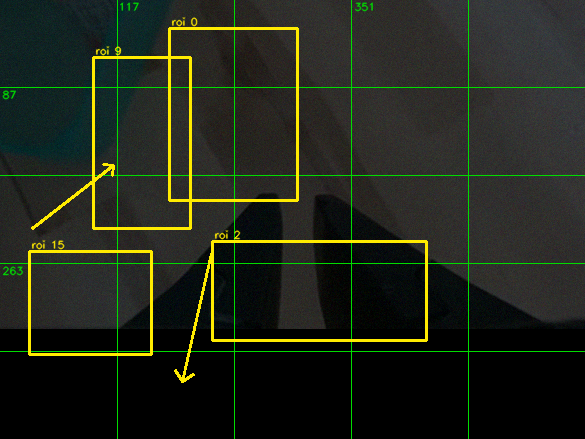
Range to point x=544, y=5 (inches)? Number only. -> 10.6
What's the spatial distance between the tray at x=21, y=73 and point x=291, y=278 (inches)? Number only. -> 6.4
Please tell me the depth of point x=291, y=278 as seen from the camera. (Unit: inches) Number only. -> 9.3
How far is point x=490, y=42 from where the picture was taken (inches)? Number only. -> 10.4
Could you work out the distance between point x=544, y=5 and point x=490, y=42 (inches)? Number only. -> 1.4
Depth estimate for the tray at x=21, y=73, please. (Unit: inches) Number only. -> 9.6
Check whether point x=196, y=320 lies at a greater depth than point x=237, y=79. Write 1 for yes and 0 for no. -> 0
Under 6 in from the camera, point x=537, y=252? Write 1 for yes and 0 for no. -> 0
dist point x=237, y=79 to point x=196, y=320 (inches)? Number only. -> 7.9
